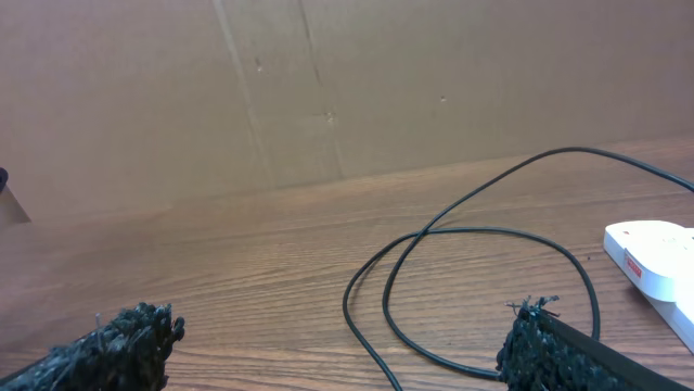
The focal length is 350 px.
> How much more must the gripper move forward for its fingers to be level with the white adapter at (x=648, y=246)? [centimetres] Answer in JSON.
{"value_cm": 17.5}
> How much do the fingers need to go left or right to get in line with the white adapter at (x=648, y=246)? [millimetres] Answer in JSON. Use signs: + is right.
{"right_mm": 252}
